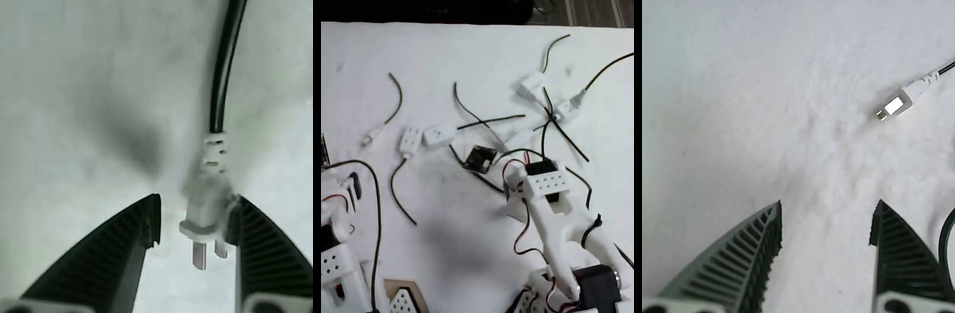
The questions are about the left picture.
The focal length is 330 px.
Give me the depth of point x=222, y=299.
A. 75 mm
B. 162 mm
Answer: B
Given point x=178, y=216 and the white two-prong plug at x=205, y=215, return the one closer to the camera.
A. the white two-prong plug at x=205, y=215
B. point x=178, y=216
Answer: A
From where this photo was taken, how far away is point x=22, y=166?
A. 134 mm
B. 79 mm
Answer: A
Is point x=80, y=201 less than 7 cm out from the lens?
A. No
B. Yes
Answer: A
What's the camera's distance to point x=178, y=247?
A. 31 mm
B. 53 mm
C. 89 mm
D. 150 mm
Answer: D
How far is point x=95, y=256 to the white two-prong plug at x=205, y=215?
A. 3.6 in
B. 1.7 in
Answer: B
